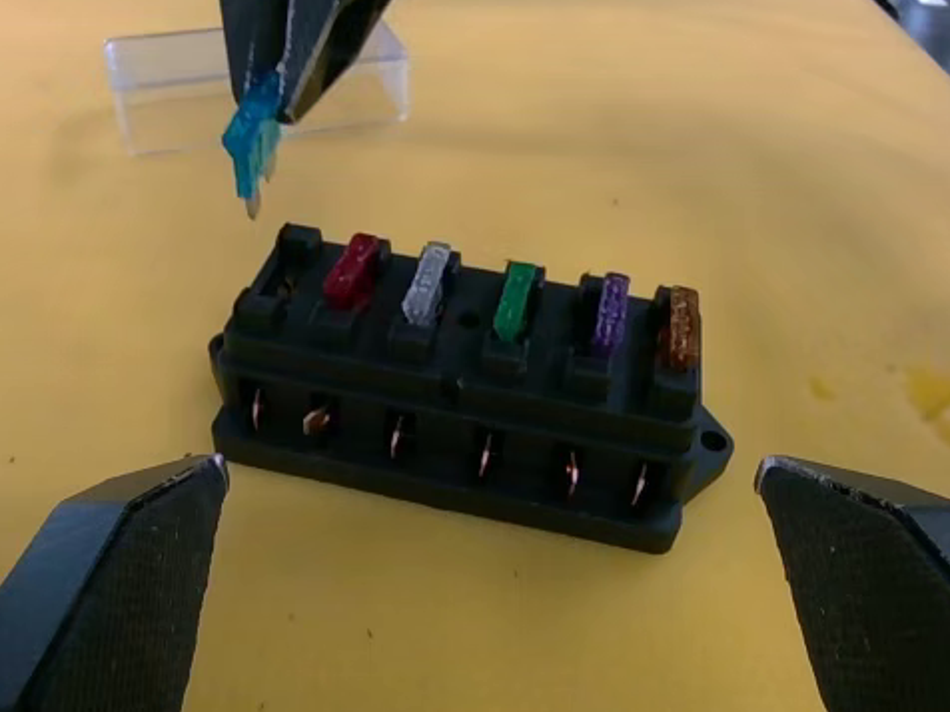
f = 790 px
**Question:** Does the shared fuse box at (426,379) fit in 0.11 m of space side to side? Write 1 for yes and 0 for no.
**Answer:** 1

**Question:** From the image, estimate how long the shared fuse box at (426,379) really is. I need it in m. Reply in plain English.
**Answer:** The estimate for the length of the shared fuse box at (426,379) is 0.105 m.

